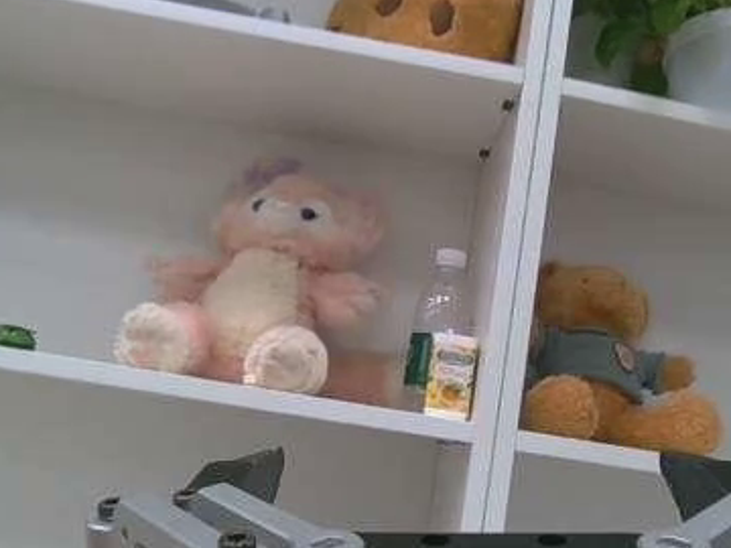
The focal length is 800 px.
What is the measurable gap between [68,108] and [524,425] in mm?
654

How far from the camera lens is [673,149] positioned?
82.5cm

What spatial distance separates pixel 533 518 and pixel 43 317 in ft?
1.985

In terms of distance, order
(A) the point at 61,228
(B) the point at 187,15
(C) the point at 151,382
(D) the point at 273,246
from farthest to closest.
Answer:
(A) the point at 61,228 → (D) the point at 273,246 → (B) the point at 187,15 → (C) the point at 151,382

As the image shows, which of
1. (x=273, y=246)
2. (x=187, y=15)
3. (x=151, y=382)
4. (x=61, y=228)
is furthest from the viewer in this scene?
(x=61, y=228)

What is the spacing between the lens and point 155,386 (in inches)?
27.04

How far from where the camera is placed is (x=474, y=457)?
0.687 metres

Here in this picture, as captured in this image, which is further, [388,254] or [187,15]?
[388,254]

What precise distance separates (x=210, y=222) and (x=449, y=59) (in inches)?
14.14

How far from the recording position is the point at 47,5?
772 millimetres

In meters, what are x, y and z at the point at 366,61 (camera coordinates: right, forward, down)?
(0.003, 0.767, -0.204)

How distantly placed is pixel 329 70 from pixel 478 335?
30.2 cm

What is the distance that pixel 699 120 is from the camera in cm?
75.7

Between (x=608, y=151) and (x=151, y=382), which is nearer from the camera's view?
(x=151, y=382)

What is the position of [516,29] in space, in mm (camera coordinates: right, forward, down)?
(164, 841, -263)

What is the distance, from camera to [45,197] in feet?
3.138

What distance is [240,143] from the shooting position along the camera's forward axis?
976 mm

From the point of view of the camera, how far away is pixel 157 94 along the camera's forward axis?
931 millimetres

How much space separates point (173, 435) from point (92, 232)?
0.254 m

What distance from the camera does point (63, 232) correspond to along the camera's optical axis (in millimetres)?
949

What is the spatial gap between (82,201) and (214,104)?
193 mm

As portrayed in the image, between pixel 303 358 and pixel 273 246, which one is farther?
pixel 273 246

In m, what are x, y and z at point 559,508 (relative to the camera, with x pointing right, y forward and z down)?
(0.228, 0.907, 0.274)
